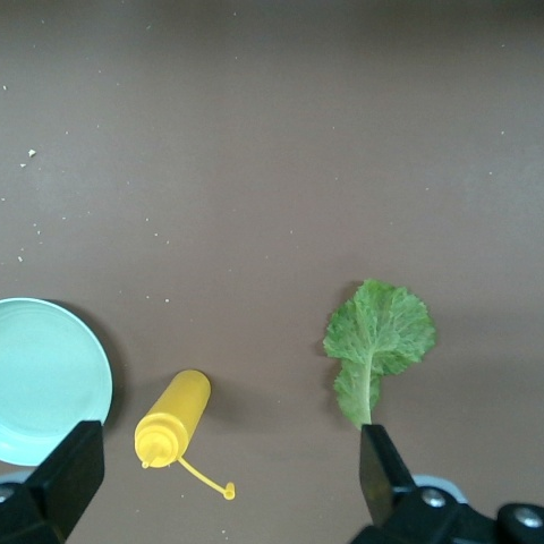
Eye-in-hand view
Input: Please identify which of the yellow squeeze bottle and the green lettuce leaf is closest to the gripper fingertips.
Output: The yellow squeeze bottle.
